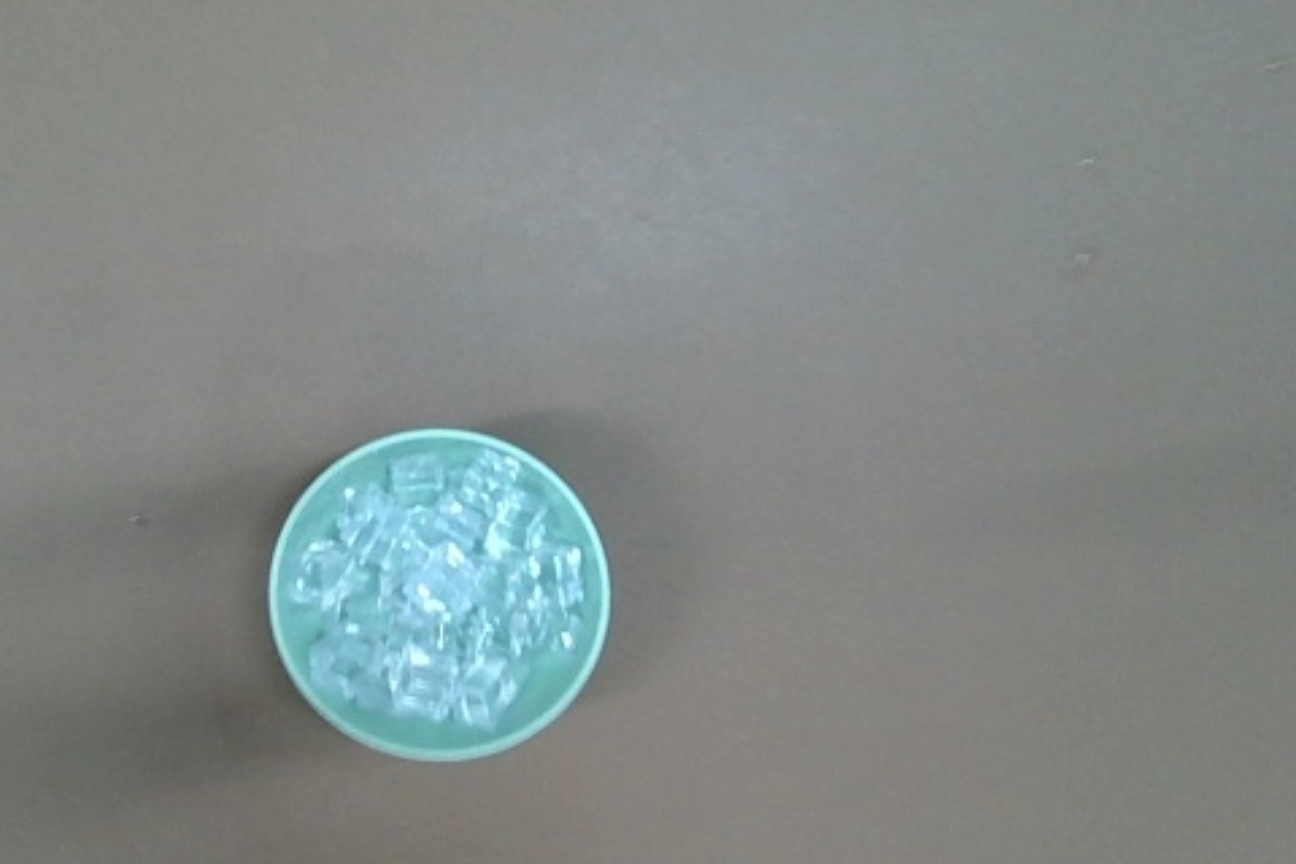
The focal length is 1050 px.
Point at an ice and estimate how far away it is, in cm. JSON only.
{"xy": [438, 598], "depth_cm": 42.8}
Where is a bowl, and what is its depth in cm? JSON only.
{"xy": [292, 598], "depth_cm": 42.3}
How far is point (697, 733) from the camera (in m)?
0.482
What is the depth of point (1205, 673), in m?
0.480
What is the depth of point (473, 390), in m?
0.451
